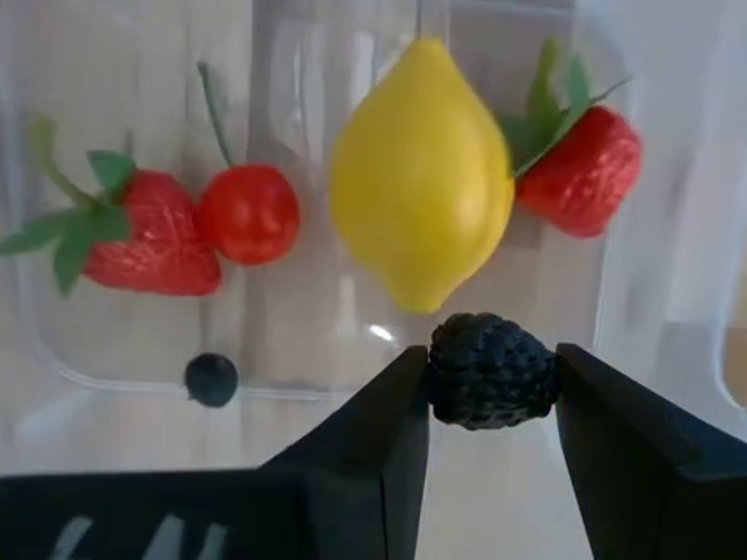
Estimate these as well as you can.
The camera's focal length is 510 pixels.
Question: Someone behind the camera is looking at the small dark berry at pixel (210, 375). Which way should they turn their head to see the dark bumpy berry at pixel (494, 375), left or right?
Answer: Right

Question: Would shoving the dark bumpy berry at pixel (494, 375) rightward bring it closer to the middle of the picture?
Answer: No

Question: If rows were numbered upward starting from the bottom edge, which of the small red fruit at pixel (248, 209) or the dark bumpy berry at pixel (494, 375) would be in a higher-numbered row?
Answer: The small red fruit

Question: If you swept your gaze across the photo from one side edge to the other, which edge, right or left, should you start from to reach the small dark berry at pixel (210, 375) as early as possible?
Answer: Left

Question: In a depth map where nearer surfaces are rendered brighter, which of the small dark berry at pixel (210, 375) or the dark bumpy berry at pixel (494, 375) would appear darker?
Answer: The small dark berry

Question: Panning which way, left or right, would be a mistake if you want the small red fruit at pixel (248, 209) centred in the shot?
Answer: Right

